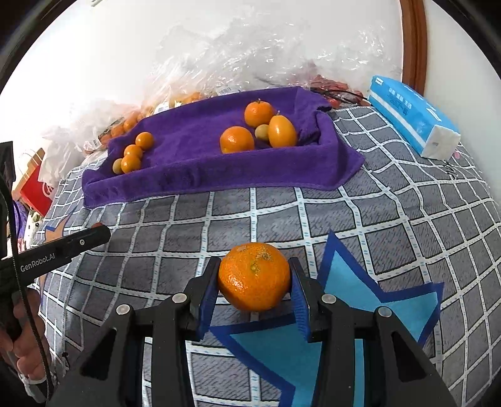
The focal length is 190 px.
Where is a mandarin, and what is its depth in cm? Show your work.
Pixel: (254, 275)
Opposite edges: (217, 277), (290, 277)
Span in the image = 290 − 217 = 73 px
Actual span ≈ 3.9 cm
Distance = focal length × actual span / span in the image = 190 × 3.9 / 73 = 10.2 cm
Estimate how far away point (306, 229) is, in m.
0.145
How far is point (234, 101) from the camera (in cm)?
29.7
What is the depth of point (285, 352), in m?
0.090
